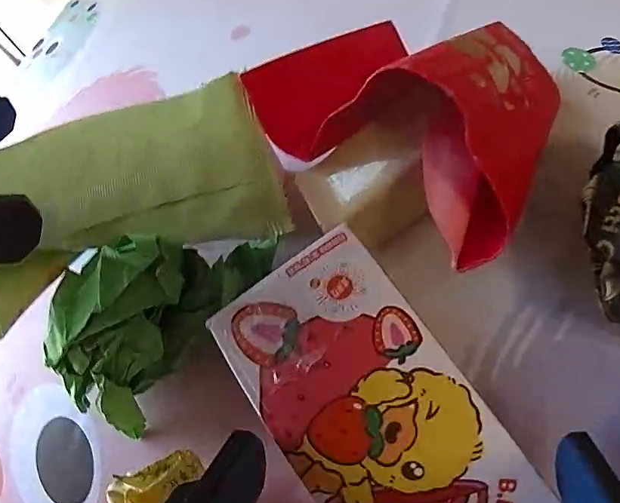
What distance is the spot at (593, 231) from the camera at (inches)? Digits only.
5
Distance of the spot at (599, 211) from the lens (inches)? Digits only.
5
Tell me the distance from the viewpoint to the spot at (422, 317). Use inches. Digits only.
6
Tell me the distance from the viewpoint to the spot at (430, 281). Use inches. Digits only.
6
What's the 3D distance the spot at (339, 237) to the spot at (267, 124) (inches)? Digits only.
2
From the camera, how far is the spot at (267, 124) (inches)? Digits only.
6
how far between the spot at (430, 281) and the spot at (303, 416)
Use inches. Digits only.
3
